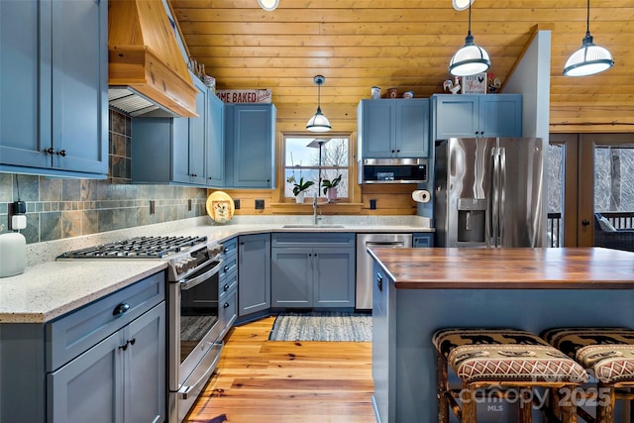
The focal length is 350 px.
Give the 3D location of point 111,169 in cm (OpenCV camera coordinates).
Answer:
(-140, -28, 236)

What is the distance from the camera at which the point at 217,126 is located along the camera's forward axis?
364 centimetres

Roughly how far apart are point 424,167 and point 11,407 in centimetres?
365

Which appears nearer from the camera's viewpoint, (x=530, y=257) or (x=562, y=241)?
(x=530, y=257)

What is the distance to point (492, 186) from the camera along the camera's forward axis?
3324mm

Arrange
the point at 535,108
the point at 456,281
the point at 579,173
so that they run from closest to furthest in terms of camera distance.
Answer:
the point at 456,281
the point at 535,108
the point at 579,173

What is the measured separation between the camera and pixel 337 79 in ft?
13.0

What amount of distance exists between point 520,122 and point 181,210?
365 cm

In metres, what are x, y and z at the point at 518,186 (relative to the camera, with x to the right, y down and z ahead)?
(1.93, -0.24, 3.32)

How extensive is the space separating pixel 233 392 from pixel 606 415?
6.34 ft

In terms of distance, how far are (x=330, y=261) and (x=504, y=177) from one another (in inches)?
74.3

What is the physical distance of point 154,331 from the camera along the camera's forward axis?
1703mm

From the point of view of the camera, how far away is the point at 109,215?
7.66ft

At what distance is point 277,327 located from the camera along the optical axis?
3.34 meters

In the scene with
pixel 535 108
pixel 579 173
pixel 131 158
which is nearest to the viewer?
pixel 131 158

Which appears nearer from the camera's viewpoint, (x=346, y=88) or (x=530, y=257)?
(x=530, y=257)

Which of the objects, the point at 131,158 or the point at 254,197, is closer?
the point at 131,158

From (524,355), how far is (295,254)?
2550 millimetres

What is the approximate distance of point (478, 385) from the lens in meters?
1.28

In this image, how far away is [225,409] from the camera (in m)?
2.07

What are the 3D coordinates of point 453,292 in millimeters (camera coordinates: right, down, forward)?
(637, 380, 1624)

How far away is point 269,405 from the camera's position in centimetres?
211

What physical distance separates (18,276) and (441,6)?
12.6 feet
